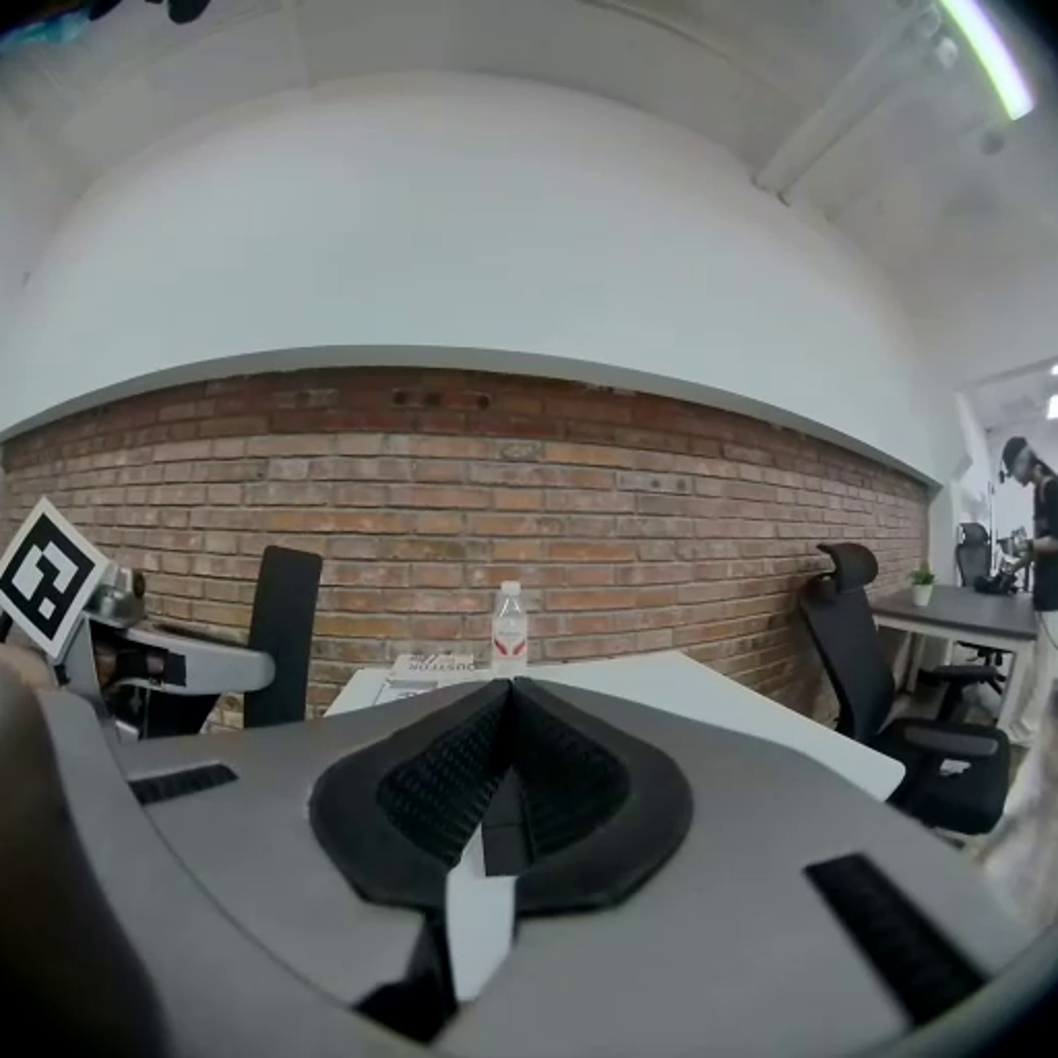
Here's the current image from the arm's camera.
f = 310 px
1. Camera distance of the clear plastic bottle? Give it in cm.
52.2
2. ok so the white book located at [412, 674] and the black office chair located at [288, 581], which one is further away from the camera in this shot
white book
